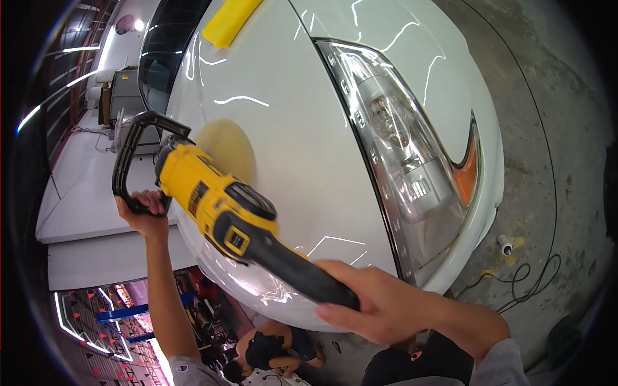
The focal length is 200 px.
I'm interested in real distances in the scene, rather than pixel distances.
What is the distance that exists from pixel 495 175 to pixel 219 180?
20.05 inches

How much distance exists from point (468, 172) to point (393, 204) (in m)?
0.149

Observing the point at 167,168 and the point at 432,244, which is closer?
the point at 167,168

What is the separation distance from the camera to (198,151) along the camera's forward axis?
263 mm

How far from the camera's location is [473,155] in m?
0.254

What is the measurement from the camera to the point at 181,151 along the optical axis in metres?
0.237

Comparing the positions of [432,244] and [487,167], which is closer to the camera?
[487,167]

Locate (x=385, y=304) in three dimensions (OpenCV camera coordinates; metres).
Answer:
(0.060, 0.100, 0.148)

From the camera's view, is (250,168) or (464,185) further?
(250,168)

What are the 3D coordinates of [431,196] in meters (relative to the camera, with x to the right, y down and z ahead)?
(0.176, 0.007, 0.270)

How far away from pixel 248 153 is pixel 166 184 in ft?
0.537

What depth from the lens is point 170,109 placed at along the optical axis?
2.604 ft

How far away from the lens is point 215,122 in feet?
1.182

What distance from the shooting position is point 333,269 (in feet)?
0.632

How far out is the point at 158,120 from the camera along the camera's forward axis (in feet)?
0.692

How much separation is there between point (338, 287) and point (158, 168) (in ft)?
0.987

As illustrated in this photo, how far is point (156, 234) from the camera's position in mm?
262

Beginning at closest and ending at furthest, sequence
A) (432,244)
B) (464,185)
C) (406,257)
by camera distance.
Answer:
(464,185) → (406,257) → (432,244)

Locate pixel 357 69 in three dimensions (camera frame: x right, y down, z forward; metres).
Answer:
(0.061, -0.188, 0.258)

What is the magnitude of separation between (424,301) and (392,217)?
0.167m

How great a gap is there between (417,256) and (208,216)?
390 millimetres

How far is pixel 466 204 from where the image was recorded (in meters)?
0.275

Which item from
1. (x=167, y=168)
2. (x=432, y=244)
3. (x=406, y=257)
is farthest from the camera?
(x=432, y=244)
